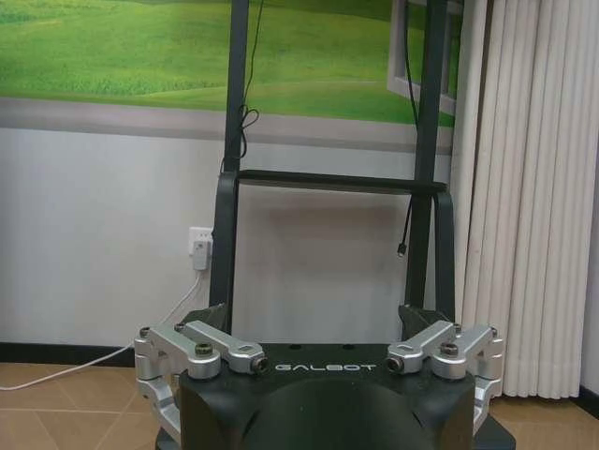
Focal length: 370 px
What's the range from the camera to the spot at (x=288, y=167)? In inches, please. approx. 42.2 inches
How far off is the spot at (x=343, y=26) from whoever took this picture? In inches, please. approx. 41.6 inches
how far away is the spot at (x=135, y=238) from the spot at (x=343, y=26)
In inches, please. approx. 34.2 inches
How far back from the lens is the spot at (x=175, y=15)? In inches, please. approx. 40.7 inches
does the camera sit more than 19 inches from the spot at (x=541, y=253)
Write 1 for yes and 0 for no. 1
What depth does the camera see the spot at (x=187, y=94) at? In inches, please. approx. 41.4 inches
